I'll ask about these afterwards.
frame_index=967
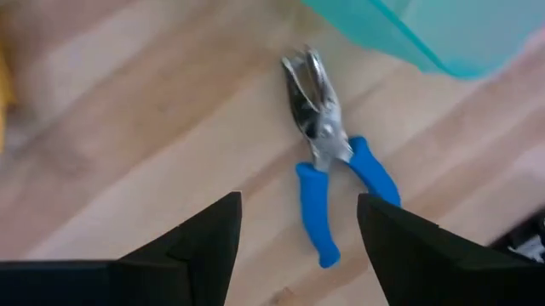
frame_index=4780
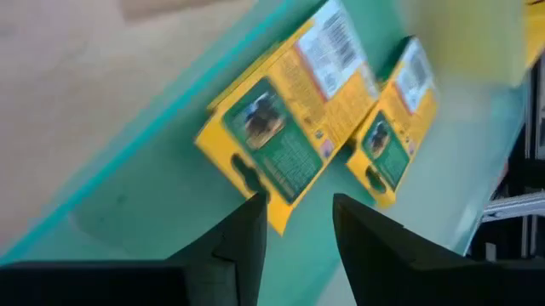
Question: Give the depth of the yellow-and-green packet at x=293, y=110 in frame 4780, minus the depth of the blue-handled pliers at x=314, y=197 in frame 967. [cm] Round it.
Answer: -3 centimeters

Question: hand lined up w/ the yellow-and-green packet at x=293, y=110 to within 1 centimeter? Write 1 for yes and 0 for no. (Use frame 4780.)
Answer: 0

